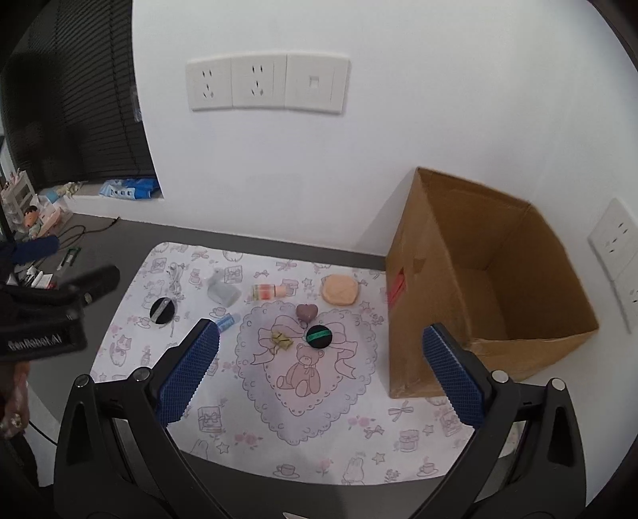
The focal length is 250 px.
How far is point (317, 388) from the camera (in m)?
0.325
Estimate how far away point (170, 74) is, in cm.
26.8
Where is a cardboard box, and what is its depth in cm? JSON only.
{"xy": [475, 262], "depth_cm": 47.6}
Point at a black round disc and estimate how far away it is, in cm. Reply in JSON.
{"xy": [318, 335], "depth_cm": 37.1}
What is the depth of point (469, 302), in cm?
42.8
